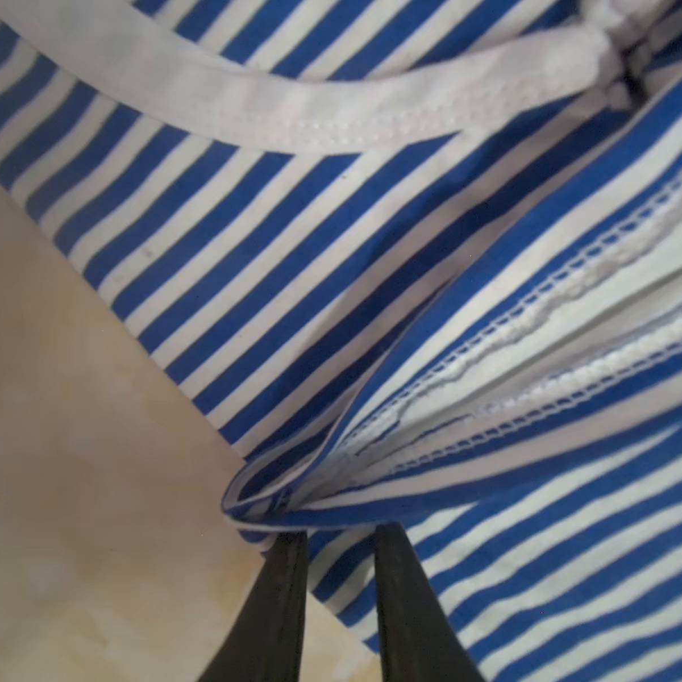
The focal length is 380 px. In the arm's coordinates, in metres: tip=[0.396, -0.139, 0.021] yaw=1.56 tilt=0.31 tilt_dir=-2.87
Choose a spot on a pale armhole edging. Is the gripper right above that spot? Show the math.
Pale armhole edging: pixel (154, 72)
Going straight down, the gripper lands at: (332, 528)
Error right in the image ≈ -0.039 m
Error up in the image ≈ 0.106 m
Image right, in the arm's axes = (cos(yaw), sin(yaw)) = (cos(1.56), sin(1.56)) = (0.011, 1.000)
Image up, in the arm's axes = (-sin(yaw), cos(yaw)) = (-1.000, 0.011)
Move = error right × image right + error up × image up = -0.039 × (0.011, 1.000) + 0.106 × (-1.000, 0.011) = (-0.106, -0.038) m
Target = tip + move = (0.396, -0.139) + (-0.106, -0.038) = (0.290, -0.177) m
Distance to move = √((-0.106)² + (-0.038)²) = 0.113 m
Lined up (within 0.02 m)? 0.113 ≥ 0.02, so no
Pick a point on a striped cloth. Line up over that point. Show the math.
Striped cloth: pixel (578, 424)
Going straight down, the gripper lands at: (332, 528)
Error right in the image ≈ 0.055 m
Error up in the image ≈ 0.034 m
Image right, in the arm's axes = (cos(yaw), sin(yaw)) = (cos(1.56), sin(1.56)) = (0.011, 1.000)
Image up, in the arm's axes = (-sin(yaw), cos(yaw)) = (-1.000, 0.011)
Move = error right × image right + error up × image up = 0.055 × (0.011, 1.000) + 0.034 × (-1.000, 0.011) = (-0.033, 0.055) m
Target = tip + move = (0.396, -0.139) + (-0.033, 0.055) = (0.363, -0.084) m
Distance to move = √((-0.033)² + 0.055²) = 0.064 m
Already lined up (within 0.02 m)? 0.064 ≥ 0.02, so no
